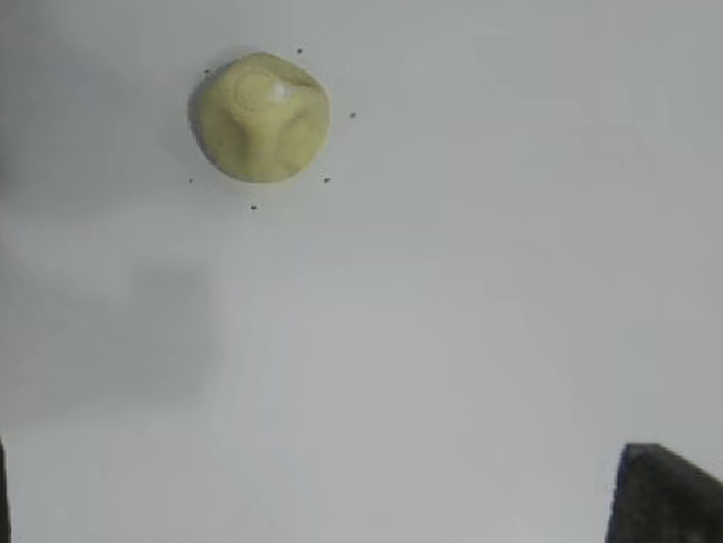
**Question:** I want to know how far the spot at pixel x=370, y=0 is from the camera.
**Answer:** 42.1 centimetres

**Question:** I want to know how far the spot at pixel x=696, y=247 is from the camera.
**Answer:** 40.0 centimetres

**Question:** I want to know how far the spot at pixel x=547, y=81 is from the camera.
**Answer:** 41.6 centimetres

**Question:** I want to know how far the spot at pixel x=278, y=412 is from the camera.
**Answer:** 37.2 centimetres

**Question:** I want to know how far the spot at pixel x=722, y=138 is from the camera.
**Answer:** 41.4 centimetres

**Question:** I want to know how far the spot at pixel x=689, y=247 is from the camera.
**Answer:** 40.0 centimetres

